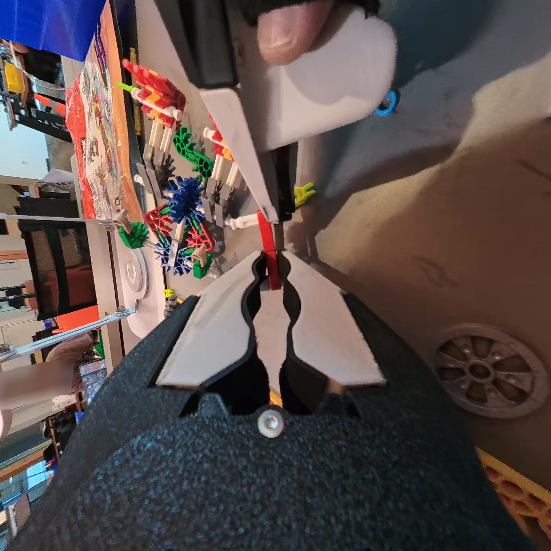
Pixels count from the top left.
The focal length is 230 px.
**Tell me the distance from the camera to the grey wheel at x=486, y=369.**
98 mm

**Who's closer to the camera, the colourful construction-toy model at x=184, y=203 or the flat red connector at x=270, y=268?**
The flat red connector

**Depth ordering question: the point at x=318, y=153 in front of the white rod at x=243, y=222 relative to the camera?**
Yes

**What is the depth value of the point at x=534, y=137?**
82 mm

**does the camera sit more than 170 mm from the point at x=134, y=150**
Yes

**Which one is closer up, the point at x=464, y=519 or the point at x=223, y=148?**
The point at x=464, y=519

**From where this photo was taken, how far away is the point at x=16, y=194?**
4505 mm

